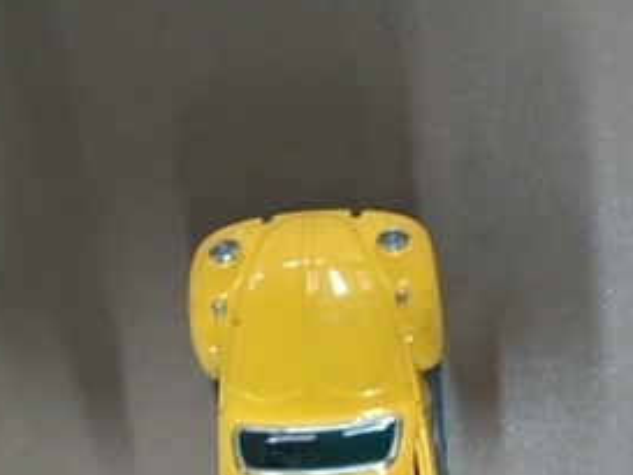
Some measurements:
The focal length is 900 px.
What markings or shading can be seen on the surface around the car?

The surface has soft, blurry darker bands running across it, like shadows.

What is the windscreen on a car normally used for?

It shields the people inside from wind and weather while letting them see out.

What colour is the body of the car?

The body of the car is yellow.

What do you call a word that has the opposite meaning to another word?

A word with the opposite meaning is called an antonym.

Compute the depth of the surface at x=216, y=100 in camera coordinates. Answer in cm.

approx. 17.6 cm

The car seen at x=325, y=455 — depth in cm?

approx. 15.1 cm

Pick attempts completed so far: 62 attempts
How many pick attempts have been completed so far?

62 attempts

